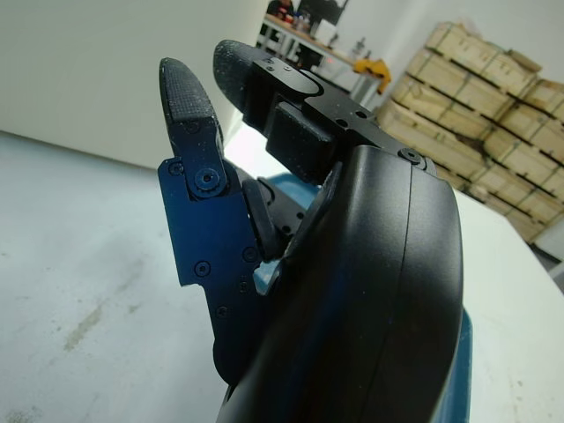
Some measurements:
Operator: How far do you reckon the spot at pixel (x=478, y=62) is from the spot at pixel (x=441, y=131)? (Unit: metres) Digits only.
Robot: 0.9
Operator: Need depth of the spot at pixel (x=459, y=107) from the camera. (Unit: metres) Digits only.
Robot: 2.9
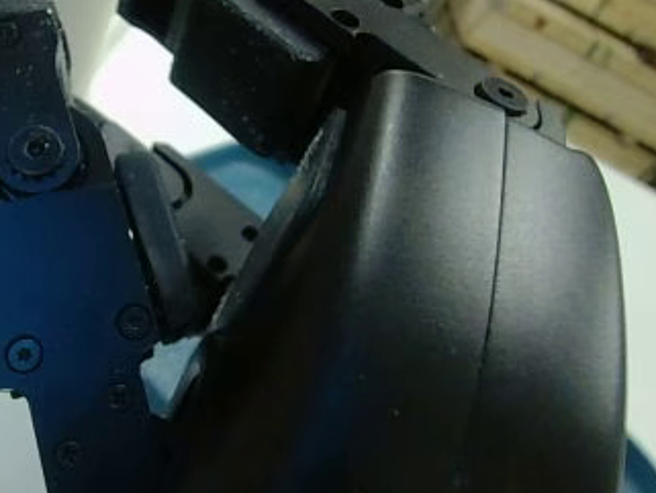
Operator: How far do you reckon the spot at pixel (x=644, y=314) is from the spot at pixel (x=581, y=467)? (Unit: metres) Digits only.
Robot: 0.4
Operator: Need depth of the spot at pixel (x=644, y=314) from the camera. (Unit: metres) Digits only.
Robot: 0.4
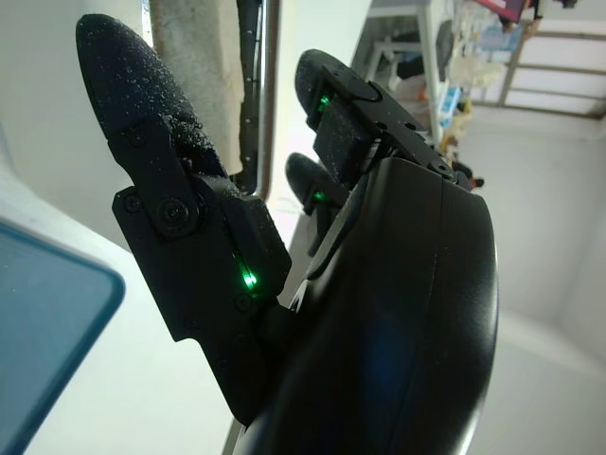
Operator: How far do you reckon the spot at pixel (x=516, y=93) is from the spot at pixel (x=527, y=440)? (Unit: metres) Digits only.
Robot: 4.3
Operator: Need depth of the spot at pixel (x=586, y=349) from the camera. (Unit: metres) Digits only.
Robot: 2.8
